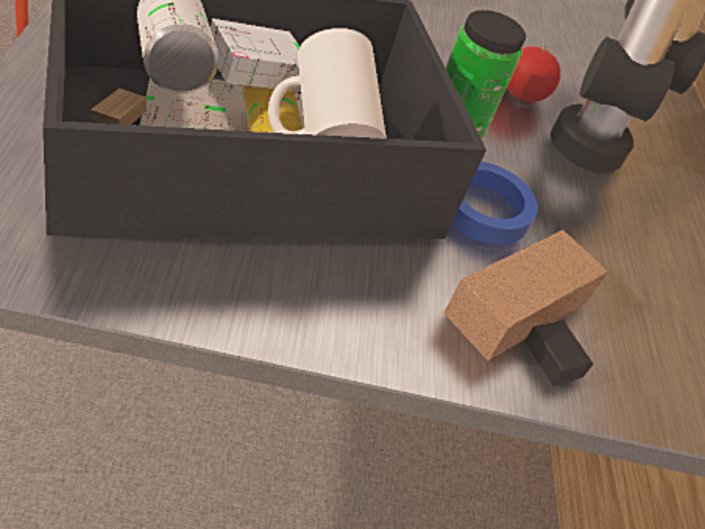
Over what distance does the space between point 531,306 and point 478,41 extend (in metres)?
0.311

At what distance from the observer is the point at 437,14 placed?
44.26 inches

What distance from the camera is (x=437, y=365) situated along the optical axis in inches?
27.02

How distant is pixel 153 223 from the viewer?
69.4 centimetres

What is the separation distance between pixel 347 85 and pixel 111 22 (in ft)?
0.977

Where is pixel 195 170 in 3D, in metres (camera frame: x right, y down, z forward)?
(-0.132, -0.079, 0.657)

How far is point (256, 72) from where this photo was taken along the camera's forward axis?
0.730 meters

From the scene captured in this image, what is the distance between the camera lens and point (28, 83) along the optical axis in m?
0.803

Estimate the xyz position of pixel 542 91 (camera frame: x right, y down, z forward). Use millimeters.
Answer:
(241, -220, 982)

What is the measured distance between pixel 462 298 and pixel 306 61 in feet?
0.843

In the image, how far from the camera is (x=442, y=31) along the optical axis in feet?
3.585

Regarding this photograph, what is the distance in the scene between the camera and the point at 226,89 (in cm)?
84.9

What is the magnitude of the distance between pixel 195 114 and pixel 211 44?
13.1 cm

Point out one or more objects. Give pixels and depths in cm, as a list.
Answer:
- mug (334, 88): 67.4 cm
- jar (485, 63): 83.9 cm
- can (177, 39): 67.7 cm

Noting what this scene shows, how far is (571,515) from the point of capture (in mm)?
1270
